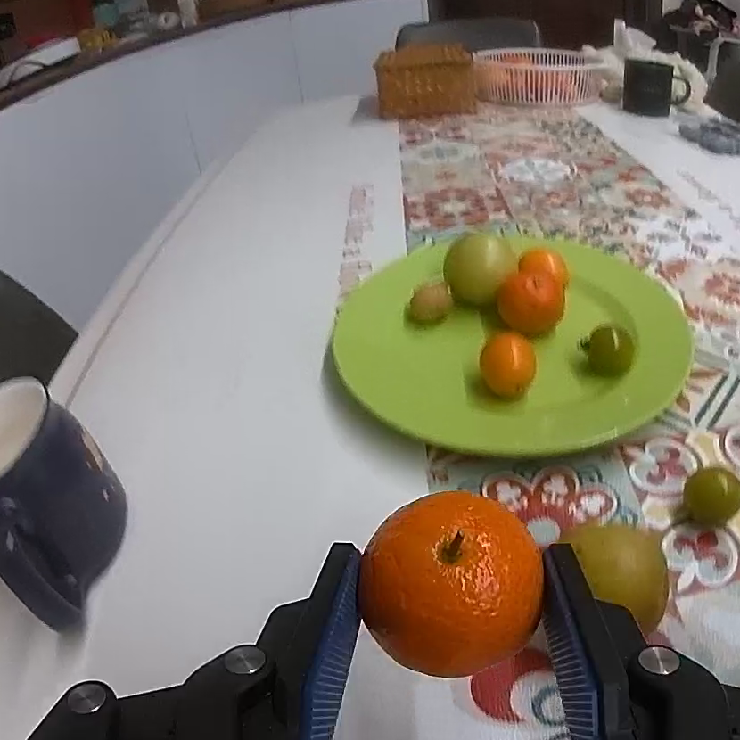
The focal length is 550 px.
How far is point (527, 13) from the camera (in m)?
1.845
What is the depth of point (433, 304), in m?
0.345
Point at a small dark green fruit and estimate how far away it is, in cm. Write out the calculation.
Pixel: (611, 349)
Edge pixels: (590, 332), (628, 370)
Span in pixels = √((628 - 590)² + (370 - 332)²) = 54 px
Physical span ≈ 3.1 cm
Depth = focal length × physical span / span in pixels = 550 × 3.1 / 54 = 31.6 cm
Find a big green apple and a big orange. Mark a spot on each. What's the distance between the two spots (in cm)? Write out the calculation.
Big green apple: pixel (477, 267), depth ≈ 34.0 cm
Big orange: pixel (453, 585), depth ≈ 9.9 cm
Gap in the image plane ≈ 12.9 cm
Depth gap = 34.0 - 9.9 = 24.1 cm
Straight-line distance = √(gap in the image plane² + depth gap²) = √(12.9² + 24.1²) = 27.3 cm
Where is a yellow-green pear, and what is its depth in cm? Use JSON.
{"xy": [627, 571], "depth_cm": 18.2}
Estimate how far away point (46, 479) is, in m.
0.195
